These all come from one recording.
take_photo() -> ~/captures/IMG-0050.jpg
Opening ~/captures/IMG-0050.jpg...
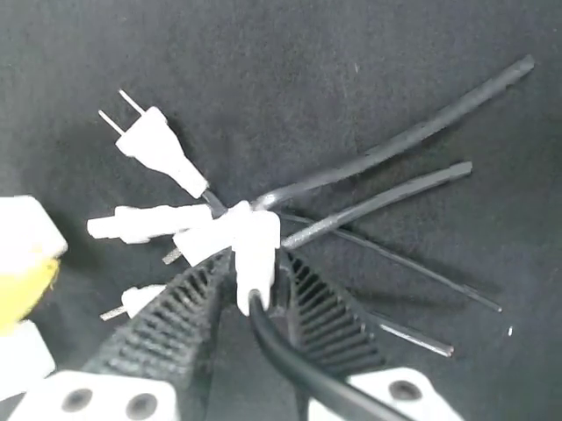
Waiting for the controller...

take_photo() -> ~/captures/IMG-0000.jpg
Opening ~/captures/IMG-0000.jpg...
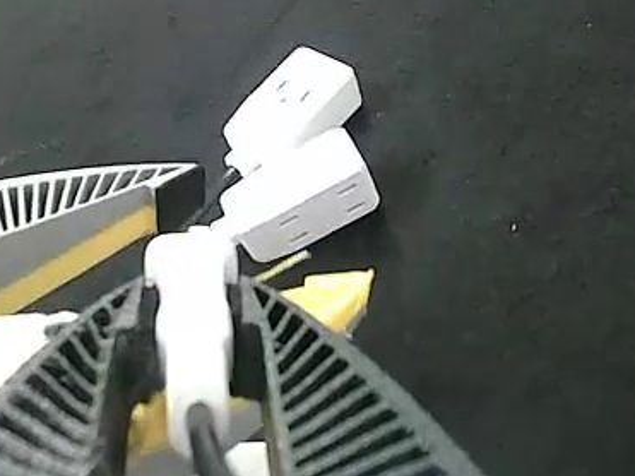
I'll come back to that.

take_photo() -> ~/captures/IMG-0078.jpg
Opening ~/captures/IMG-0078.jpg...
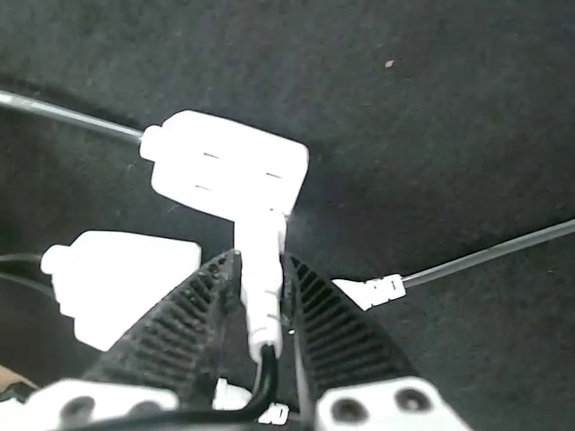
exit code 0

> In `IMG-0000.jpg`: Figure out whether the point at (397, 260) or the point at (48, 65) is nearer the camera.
The point at (397, 260).
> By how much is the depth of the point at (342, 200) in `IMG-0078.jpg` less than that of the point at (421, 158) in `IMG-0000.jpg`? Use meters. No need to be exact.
0.12 metres.
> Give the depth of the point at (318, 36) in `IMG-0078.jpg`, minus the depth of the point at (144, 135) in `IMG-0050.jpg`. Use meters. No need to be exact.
-0.04 metres.
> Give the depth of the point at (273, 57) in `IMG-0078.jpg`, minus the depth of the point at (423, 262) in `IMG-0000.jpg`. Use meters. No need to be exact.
-0.12 metres.
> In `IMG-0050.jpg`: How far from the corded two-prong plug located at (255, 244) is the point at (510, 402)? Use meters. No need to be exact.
0.14 metres.
